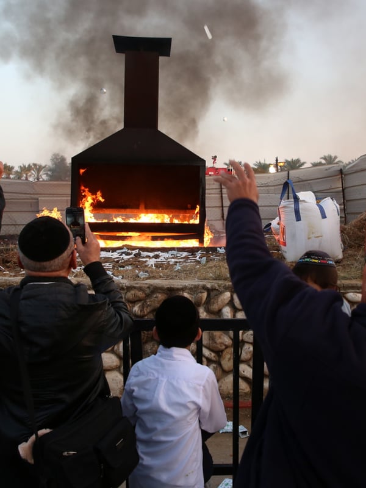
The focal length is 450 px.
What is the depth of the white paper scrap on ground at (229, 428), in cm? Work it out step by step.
Edges: (220, 429), (248, 435)
Physical size ≈ 25.8 cm
Apparent size = √((248 - 220)² + (435 - 429)²) = 29 px
Depth = focal length · physical size / apparent size = 450 · 25.8 / 29 = 400.3 cm
